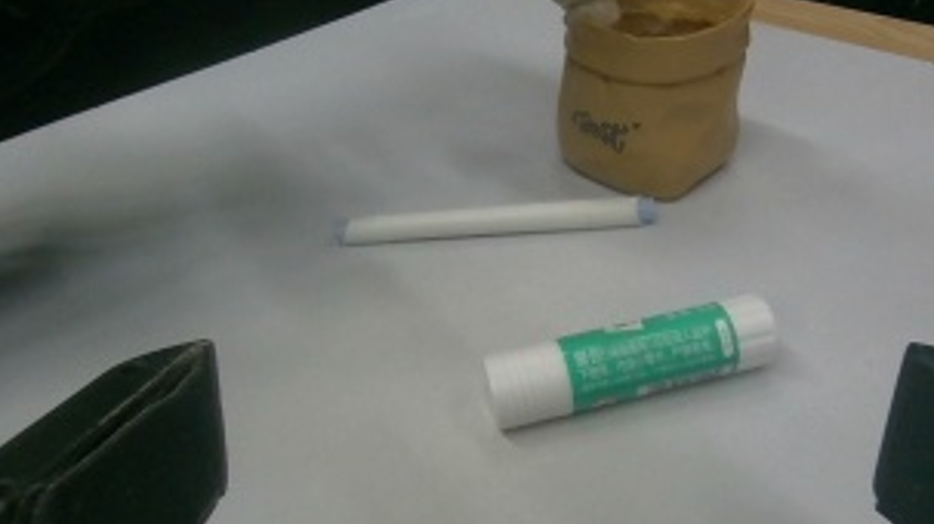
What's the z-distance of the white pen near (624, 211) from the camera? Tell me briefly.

The white pen near (624, 211) sits 0.293m from the camera.

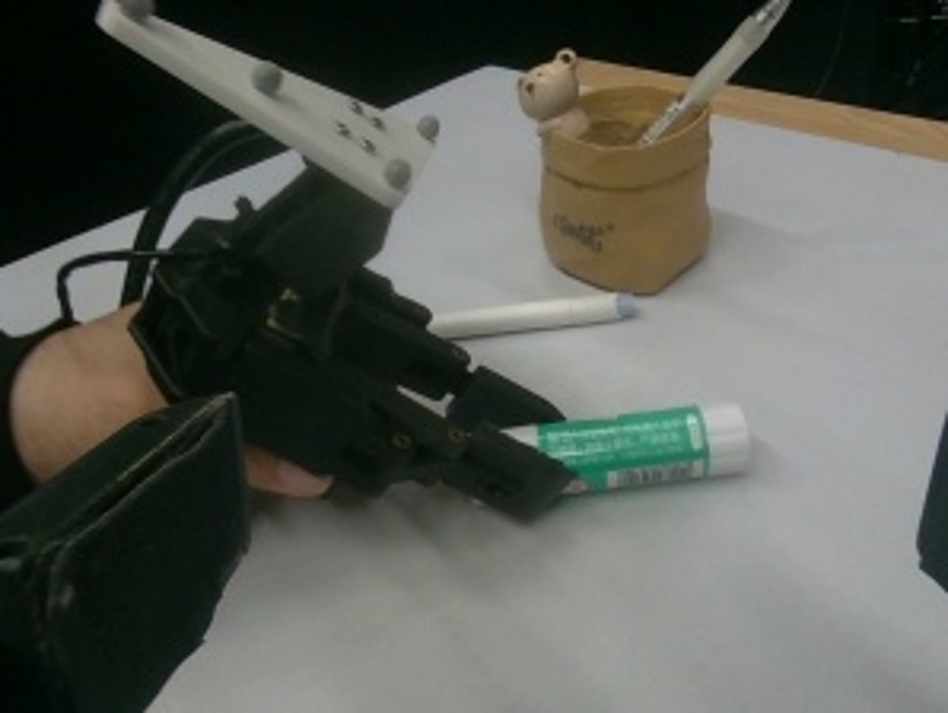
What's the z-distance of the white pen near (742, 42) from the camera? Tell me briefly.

The white pen near (742, 42) sits 0.282m from the camera.

